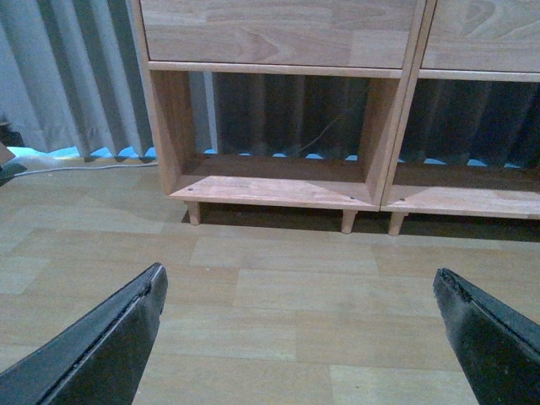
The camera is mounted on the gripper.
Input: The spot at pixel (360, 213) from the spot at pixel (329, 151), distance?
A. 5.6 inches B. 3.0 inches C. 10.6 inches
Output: C. 10.6 inches
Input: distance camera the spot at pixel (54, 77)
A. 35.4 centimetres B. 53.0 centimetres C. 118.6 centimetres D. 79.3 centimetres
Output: C. 118.6 centimetres
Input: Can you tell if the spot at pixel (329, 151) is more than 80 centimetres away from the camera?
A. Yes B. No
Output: A. Yes
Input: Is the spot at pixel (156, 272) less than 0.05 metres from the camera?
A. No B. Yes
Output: A. No
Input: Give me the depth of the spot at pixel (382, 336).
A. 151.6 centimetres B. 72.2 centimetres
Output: B. 72.2 centimetres
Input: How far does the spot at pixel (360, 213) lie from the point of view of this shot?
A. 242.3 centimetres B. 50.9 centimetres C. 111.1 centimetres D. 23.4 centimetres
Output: C. 111.1 centimetres
